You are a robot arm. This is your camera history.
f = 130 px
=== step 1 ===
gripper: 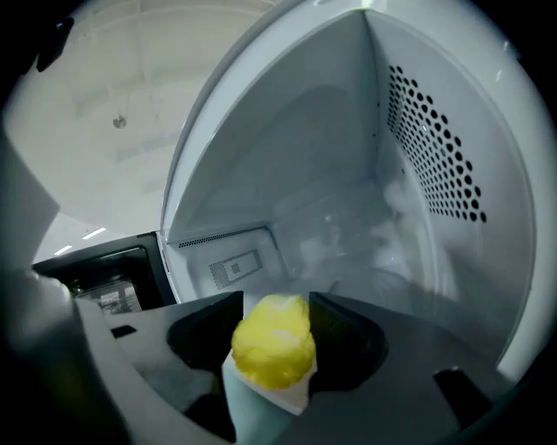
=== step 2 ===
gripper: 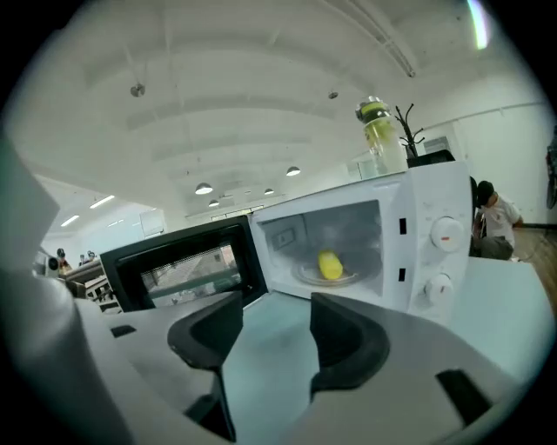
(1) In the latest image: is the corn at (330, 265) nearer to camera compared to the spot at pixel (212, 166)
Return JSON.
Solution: {"answer": true}
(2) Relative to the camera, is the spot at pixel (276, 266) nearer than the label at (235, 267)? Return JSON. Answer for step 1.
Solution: {"answer": false}
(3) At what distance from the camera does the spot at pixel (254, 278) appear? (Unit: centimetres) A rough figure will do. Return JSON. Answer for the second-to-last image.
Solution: {"answer_cm": 29}
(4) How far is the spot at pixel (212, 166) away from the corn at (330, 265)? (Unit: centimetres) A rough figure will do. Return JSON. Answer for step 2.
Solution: {"answer_cm": 510}
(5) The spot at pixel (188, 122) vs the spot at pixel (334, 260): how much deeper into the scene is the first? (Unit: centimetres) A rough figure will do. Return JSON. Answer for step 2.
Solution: {"answer_cm": 195}
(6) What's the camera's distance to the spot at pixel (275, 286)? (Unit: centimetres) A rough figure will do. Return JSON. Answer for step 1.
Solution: {"answer_cm": 32}
